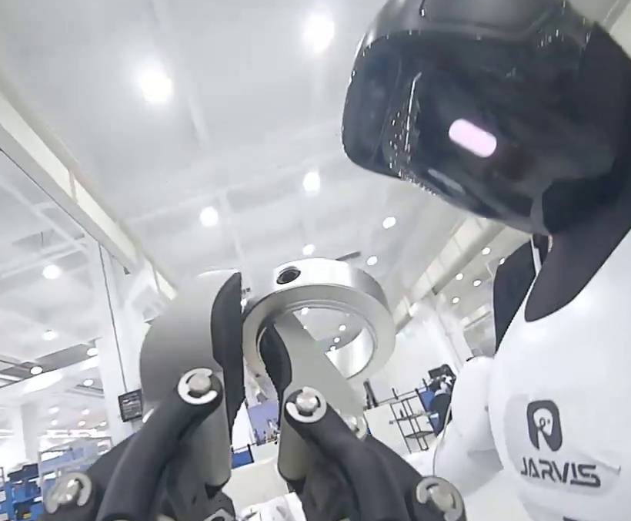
Query: the depth at the point at (x=25, y=419)? (in inches) No need to be exact.
Result: roughly 236 in
Query: what depth is the point at (x=31, y=448) at
(in inches) No need to be exact.
Result: roughly 223 in
Query: How far does the camera sit from the point at (x=330, y=405)? (in inches) No need to be exact.
Result: roughly 4 in
Query: Straight-line distance, the point at (x=152, y=424) to the point at (x=31, y=448)? (in inches) No need to be exact.
Result: roughly 331 in
Query: Where along the depth axis is the point at (x=158, y=382), counting from the camera? (in inches) No need to be exact.
Result: roughly 3 in
Query: How far into the scene is the point at (x=152, y=424), counting from the camera? (in inches) No need to be exact.
Result: roughly 3 in
Query: From this vantage point, how far off is the point at (x=176, y=27)? (in inches) No need to be exact.
Result: roughly 154 in
Query: Based on this photo, what's the distance between the point at (x=158, y=382) and the point at (x=25, y=419)? (in inches) No need to be exact.
Result: roughly 343 in
